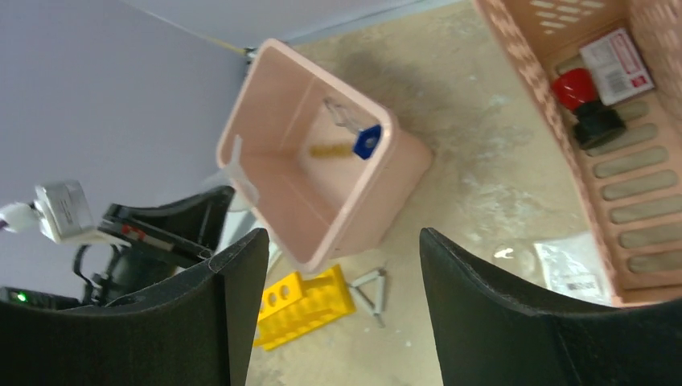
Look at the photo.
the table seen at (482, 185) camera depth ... 42.6 centimeters.
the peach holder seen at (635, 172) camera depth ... 32.9 centimeters.
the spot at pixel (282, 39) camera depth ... 71.6 centimeters.
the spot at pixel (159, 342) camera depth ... 6.3 centimeters.
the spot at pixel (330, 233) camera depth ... 38.7 centimeters.
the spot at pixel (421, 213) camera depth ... 47.8 centimeters.
